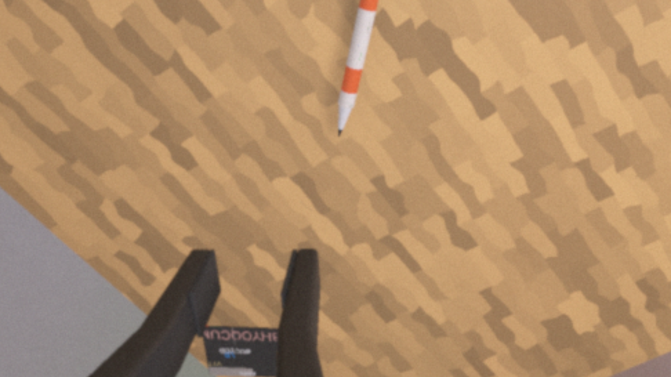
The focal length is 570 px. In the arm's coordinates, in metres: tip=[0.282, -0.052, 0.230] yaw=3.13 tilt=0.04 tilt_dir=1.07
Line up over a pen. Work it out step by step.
Pen: at (366, 10)
Spot straight below the gripper: (349, 13)
Gap right in the picture ≈ 0.011 m
Gap up in the picture ≈ 0.004 m
Picture right, in the arm's axes = (cos(yaw), sin(yaw)) = (cos(3.13), sin(3.13)) = (-1.000, 0.012)
Picture up, in the arm's axes = (-sin(yaw), cos(yaw)) = (-0.012, -1.000)
Move = gap right × picture right + gap up × picture up = 0.011 × (-1.000, 0.012) + 0.004 × (-0.012, -1.000) = (-0.011, -0.004) m
Goal = tip + move = (0.282, -0.052) + (-0.011, -0.004) = (0.271, -0.056) m
Length of the move = √((-0.011)² + (-0.004)²) = 0.012 m
Lined up before moving (within 0.02 m)? 0.012 < 0.02, so yes
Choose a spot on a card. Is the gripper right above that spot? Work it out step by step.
Card: at (240, 351)
Spot straight below the gripper: (349, 13)
Gap right in the picture ≈ -0.098 m
Gap up in the picture ≈ -0.271 m
Picture right, in the arm's axes = (cos(yaw), sin(yaw)) = (cos(3.13), sin(3.13)) = (-1.000, 0.012)
Picture up, in the arm's axes = (-sin(yaw), cos(yaw)) = (-0.012, -1.000)
Move = gap right × picture right + gap up × picture up = -0.098 × (-1.000, 0.012) + (-0.271) × (-0.012, -1.000) = (0.101, 0.270) m
Goal = tip + move = (0.282, -0.052) + (0.101, 0.270) = (0.383, 0.218) m
Length of the move = √(0.101² + 0.270²) = 0.288 m
Lined up (within 0.02 m)? 0.288 ≥ 0.02, so no
